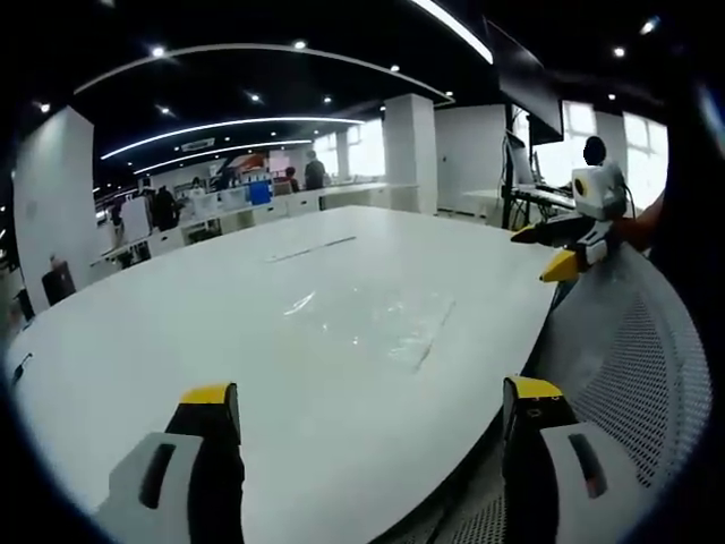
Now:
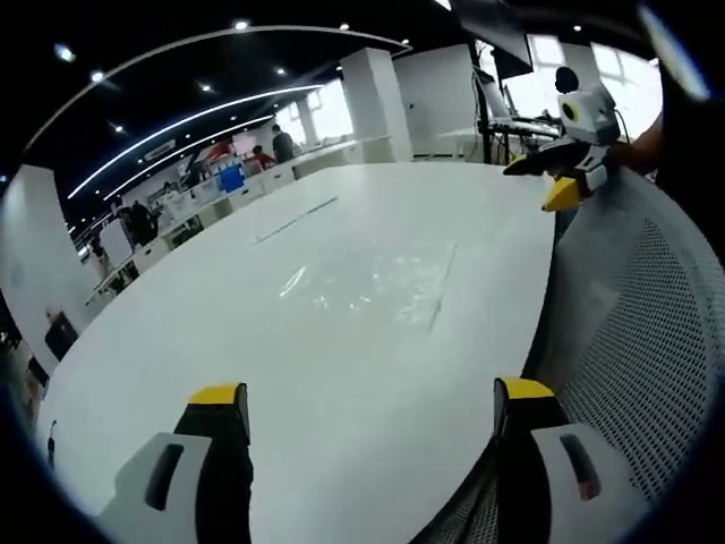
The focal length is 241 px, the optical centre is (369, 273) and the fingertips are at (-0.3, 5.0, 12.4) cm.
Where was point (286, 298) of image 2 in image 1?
[288, 318]
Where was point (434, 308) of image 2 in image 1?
[423, 353]
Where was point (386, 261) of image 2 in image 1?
[388, 303]
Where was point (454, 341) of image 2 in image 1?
[436, 385]
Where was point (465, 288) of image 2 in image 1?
[455, 340]
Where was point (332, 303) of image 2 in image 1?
[332, 331]
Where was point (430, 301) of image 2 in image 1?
[422, 346]
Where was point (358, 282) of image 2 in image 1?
[359, 317]
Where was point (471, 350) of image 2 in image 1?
[449, 395]
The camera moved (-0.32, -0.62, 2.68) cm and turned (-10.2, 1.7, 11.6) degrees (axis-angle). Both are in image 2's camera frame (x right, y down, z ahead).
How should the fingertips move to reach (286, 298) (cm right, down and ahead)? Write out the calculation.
Same point in image 1: (288, 318)
Lens distortion: small
Without the rotation = (288, 318) rotated by (10.2, -1.7, -11.6) degrees = (288, 291)
Disparity in y = 291 − 298 = -7 px, too small to triangulate
Depth by eye ≈ 34.0 cm
Right of the camera ≈ -12.4 cm
Down from the camera ≈ 3.8 cm
From the fingertips = (right, down, depth) − fingertips = (-12.4, 3.8, 34.0) − (-0.3, 5.0, 12.4) = (-12.1, -1.2, 21.6) cm
Between the fingers? no
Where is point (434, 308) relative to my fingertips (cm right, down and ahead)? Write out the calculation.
Same point in image 1: (423, 353)
Lens distortion: too large to triangulate
Depth by eye ≈ 26.0 cm
Right of the camera ≈ 7.2 cm
Down from the camera ≈ 4.0 cm
From the fingertips = (right, down, depth) − fingertips = (7.2, 4.0, 26.0) − (-0.3, 5.0, 12.4) = (7.5, -1.0, 13.6) cm
Between the fingers? no
